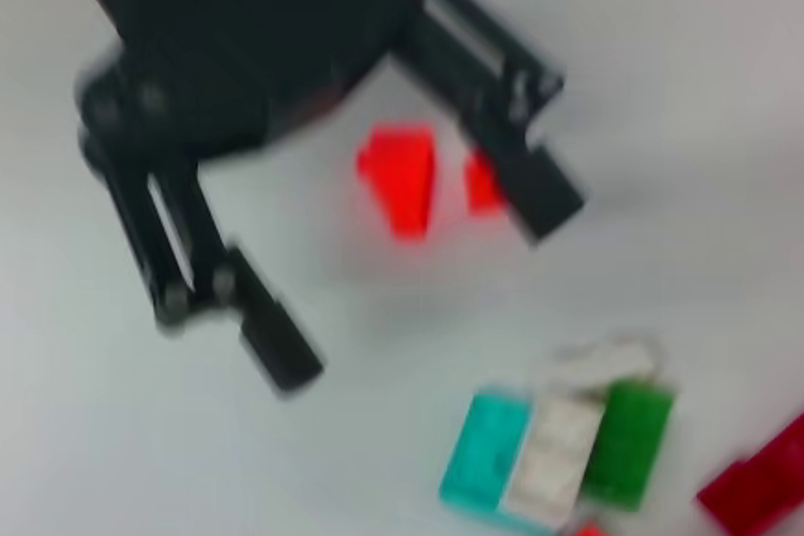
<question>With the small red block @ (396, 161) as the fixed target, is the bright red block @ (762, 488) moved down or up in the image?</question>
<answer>Up</answer>
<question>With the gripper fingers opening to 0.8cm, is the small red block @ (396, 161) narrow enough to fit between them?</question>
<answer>No</answer>
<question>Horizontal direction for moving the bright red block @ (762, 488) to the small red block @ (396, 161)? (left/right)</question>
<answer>Left</answer>
